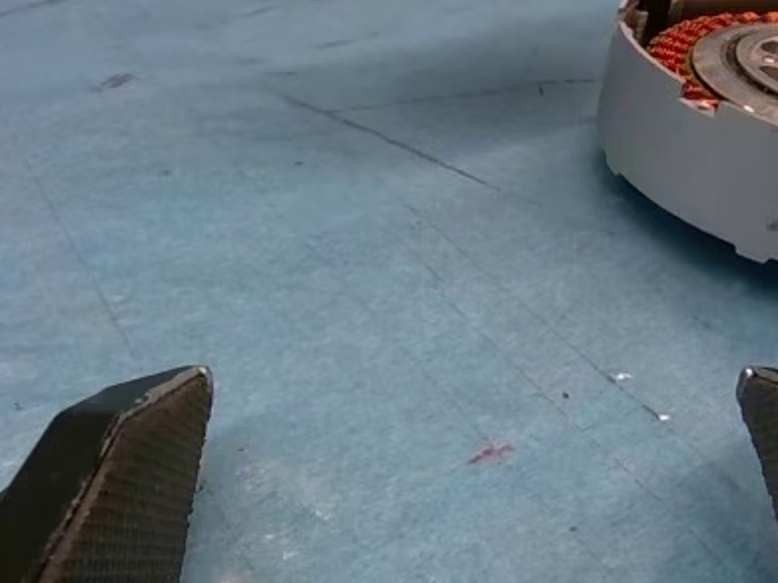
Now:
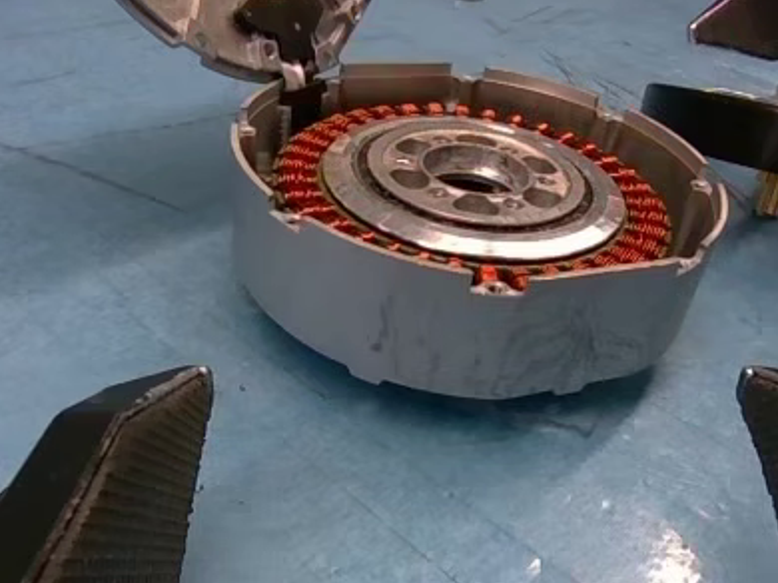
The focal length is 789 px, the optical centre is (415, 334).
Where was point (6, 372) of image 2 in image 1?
[325, 346]
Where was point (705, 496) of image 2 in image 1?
out of view
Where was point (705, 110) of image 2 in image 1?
out of view
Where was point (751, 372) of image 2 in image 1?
on the gripper
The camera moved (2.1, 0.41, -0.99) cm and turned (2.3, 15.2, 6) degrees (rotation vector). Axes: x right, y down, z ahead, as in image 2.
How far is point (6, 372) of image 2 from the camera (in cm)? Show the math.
In image 1: (325, 346)
Lens distortion: small
With the camera's turn undone = (325, 346) rotated by (-2.3, -15.2, -6) degrees = (105, 401)
Disparity in x = 105 - 6 = 99 px
Pixels from centre = 105 - 415 = -310 px
Depth = (focal length * move right - pixels from centre * move ahead) / disparity = (789 * 2.1 - (-310) * (-0.99)) / 99 = (1656.9 - 306.9) / 99 = 1350 / 99 = 13.6 cm
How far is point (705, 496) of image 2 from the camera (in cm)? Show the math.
In image 1: out of view, so can't triangulate
Estimated depth ≈ 12.9 cm
